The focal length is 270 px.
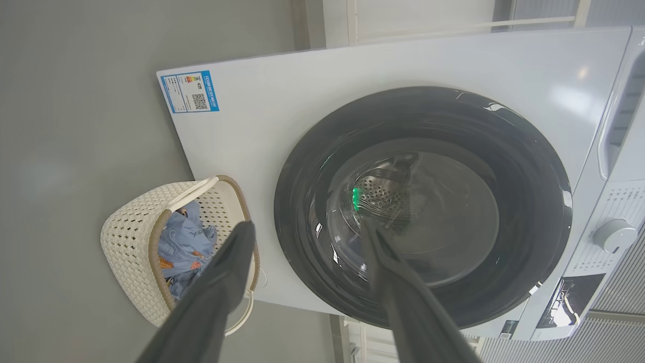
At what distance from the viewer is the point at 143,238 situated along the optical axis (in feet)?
1.148

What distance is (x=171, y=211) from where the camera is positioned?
36.4cm

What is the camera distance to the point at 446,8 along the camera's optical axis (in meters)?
0.876

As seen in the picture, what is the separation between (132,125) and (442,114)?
0.479 metres

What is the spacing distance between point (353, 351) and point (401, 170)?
5.746 feet

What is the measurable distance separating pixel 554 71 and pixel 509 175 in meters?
0.138

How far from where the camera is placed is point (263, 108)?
16.85 inches

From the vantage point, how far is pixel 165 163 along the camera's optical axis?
49.9 cm

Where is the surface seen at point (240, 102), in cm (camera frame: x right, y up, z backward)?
(-13.5, 12.9, -43.2)

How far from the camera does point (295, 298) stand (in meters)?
0.666

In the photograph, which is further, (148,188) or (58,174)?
(148,188)

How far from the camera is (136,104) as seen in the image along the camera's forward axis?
43.5 cm

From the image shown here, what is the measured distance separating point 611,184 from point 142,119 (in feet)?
2.377

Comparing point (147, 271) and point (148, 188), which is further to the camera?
point (148, 188)

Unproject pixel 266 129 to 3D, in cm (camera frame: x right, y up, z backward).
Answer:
(-9.5, 8.7, -44.6)

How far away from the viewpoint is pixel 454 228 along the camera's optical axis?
19.44 inches

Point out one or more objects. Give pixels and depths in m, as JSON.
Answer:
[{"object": "control knob", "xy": [613, 236], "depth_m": 0.387}]

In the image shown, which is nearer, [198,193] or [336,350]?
[198,193]
